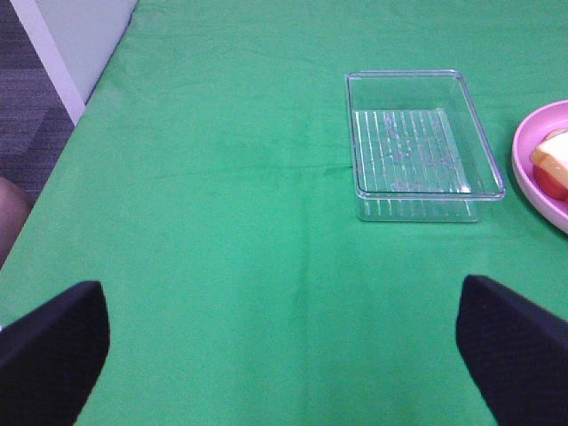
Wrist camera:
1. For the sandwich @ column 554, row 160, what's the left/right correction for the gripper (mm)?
From here, 281 mm right.
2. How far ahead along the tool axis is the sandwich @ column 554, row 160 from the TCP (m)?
The sandwich @ column 554, row 160: 0.327 m.
